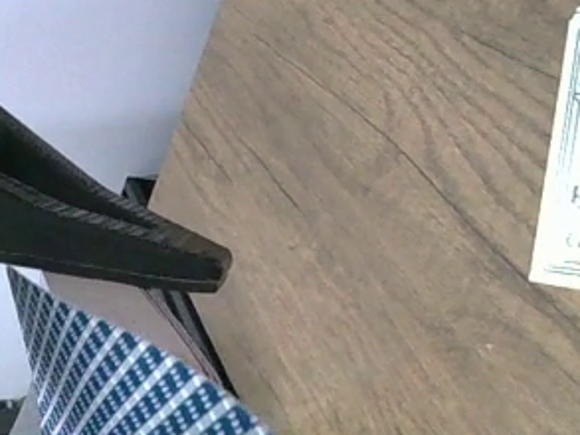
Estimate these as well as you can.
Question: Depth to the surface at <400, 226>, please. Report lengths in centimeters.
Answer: 36.2 centimeters

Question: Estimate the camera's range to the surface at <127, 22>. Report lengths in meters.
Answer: 0.590 meters

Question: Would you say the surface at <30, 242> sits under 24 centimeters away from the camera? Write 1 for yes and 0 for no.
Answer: 1

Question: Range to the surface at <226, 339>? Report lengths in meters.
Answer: 0.485 meters

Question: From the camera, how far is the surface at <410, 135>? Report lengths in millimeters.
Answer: 365 millimeters

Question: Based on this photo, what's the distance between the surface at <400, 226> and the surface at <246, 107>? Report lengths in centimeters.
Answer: 17.6 centimeters

